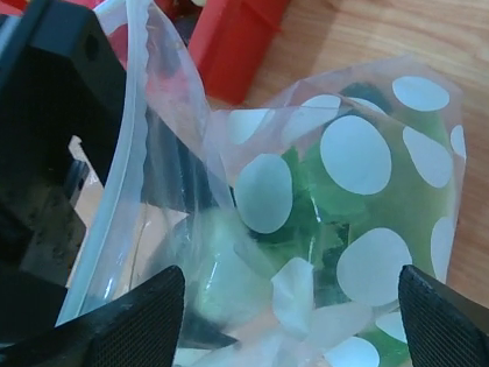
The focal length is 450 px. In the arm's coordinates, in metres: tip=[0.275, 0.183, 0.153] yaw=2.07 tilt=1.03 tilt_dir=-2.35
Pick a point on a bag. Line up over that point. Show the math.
Bag: pixel (291, 207)
Spot straight below the gripper: (302, 277)
Error right in the image ≈ -0.003 m
Error up in the image ≈ 0.024 m
Image right, in the arm's axes = (cos(yaw), sin(yaw)) = (cos(2.07), sin(2.07)) = (-0.479, 0.878)
Image up, in the arm's axes = (-sin(yaw), cos(yaw)) = (-0.878, -0.479)
Move = error right × image right + error up × image up = -0.003 × (-0.479, 0.878) + 0.024 × (-0.878, -0.479) = (-0.020, -0.014) m
New position = tip + move = (0.275, 0.183) + (-0.020, -0.014) = (0.255, 0.169) m
Distance to move = √((-0.020)² + (-0.014)²) = 0.024 m
Lined up already (within 0.02 m)? 0.024 ≥ 0.02, so no
